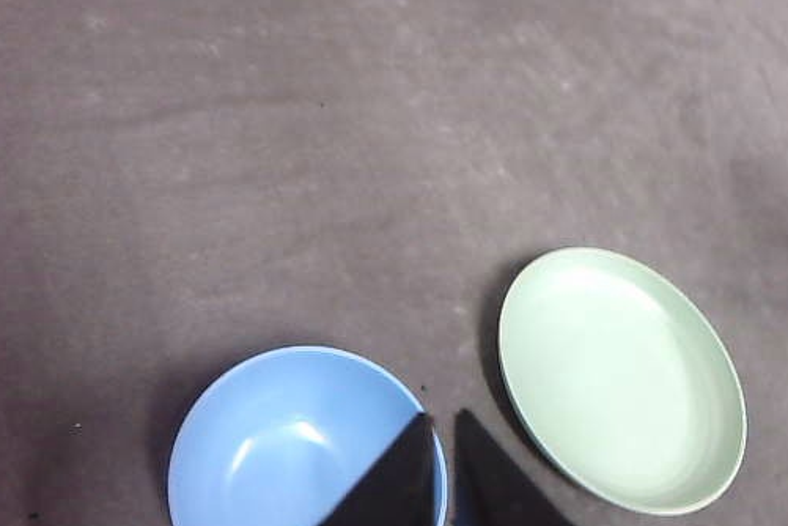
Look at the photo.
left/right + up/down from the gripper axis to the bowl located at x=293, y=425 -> 0.087 m to the left; 0.158 m down
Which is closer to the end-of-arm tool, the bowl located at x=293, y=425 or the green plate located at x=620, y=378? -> the bowl
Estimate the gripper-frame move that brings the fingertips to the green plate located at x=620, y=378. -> 0.127 m to the right; 0.194 m down; 0.357 m forward
